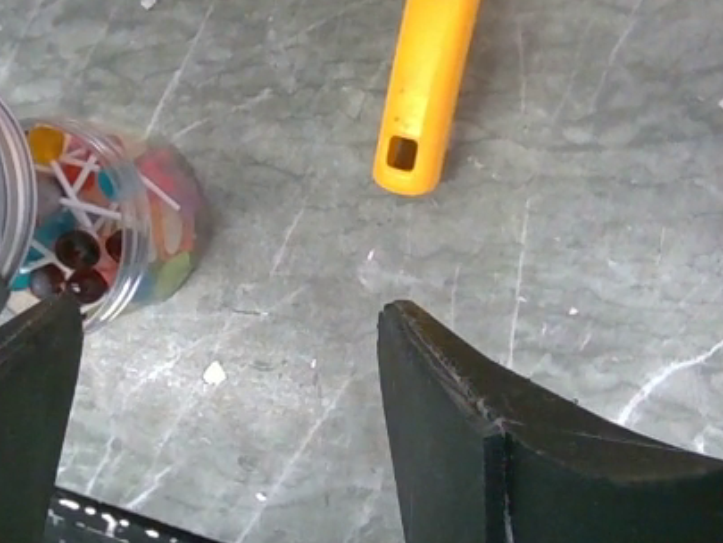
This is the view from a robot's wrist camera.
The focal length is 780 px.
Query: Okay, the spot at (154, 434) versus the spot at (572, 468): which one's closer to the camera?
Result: spot at (572, 468)
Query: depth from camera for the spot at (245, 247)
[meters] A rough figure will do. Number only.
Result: 0.32
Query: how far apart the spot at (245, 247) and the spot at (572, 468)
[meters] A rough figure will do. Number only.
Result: 0.26
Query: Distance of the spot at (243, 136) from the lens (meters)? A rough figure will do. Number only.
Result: 0.31
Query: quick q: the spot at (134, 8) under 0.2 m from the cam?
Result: no
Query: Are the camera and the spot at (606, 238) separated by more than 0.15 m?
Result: yes
